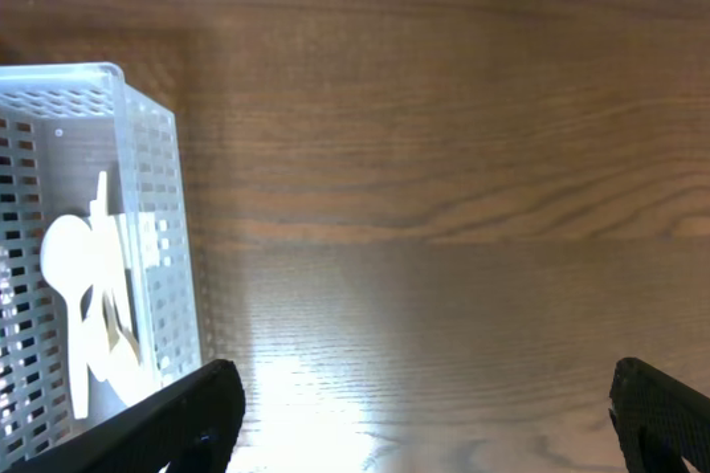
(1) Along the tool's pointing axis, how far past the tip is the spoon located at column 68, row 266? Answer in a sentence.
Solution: The approach-axis offset between the TCP and the spoon located at column 68, row 266 is 22 cm.
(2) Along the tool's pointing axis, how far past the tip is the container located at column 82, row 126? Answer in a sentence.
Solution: The approach-axis offset between the TCP and the container located at column 82, row 126 is 27 cm.
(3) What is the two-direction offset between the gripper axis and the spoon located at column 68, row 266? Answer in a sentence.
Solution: In the gripper's own frame, pointing the fingers straight at the spoon located at column 68, row 266 calls for a shift of 28 cm to the left and 9 cm down.
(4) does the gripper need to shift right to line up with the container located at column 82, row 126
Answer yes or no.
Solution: No.
